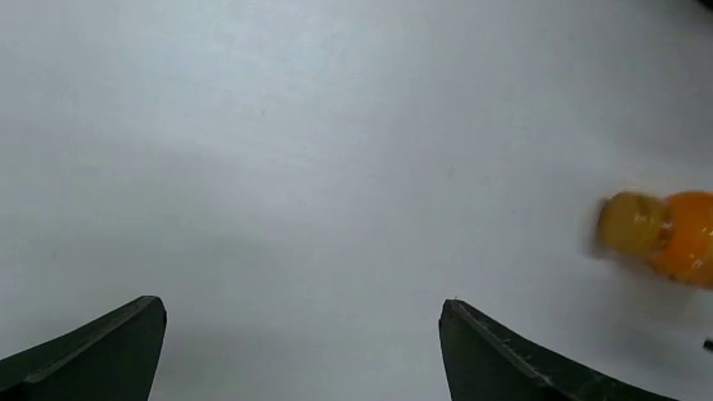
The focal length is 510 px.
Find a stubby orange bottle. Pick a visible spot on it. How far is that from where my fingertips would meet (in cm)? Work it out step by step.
Where the fingertips would meet: pixel (299, 309), depth ≈ 14.9 cm
Stubby orange bottle: pixel (682, 234), depth ≈ 31.1 cm
Forward = object depth − fingertip depth = 31.1 − 14.9 = 16.2 cm
Right of the fingertips ≈ 23.3 cm
Down from the fingertips ≈ -2.8 cm
Distance = √(forward² + right² + down²) = √(16.2² + 23.3² + (-2.8)²) = 28.5 cm
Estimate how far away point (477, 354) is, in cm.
11.4
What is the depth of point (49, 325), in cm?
26.5
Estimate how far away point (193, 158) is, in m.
0.273
